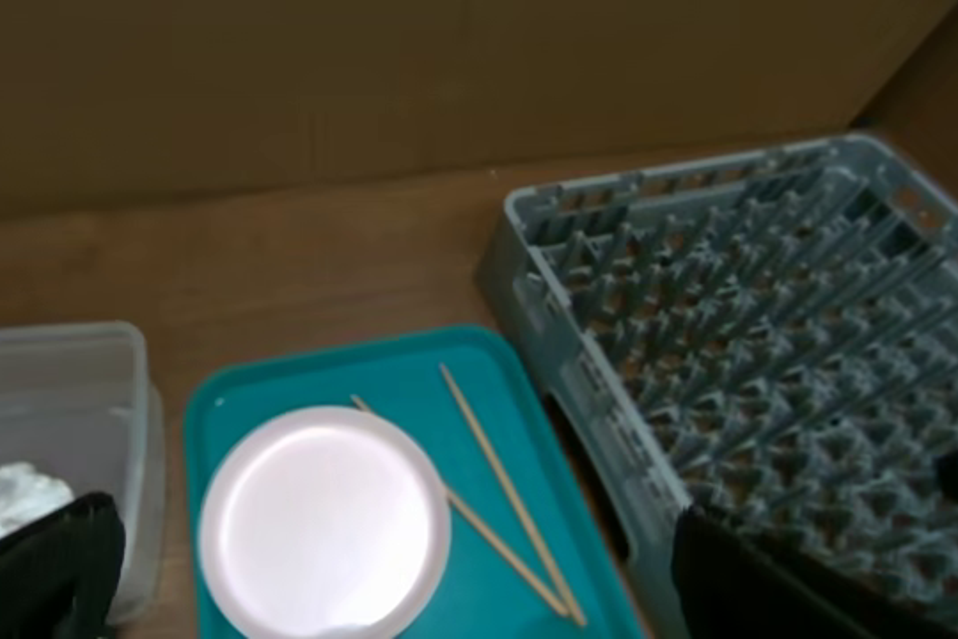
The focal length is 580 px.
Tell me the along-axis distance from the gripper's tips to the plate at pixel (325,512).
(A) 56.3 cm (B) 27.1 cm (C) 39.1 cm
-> (B)
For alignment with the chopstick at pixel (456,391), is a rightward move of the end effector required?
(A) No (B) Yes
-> (B)
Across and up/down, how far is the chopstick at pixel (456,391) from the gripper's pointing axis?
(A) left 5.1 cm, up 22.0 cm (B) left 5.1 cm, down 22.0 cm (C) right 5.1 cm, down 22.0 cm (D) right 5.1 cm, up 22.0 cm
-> (C)
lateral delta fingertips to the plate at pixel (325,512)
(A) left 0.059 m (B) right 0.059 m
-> (A)
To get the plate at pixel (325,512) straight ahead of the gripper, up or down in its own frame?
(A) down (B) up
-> (A)
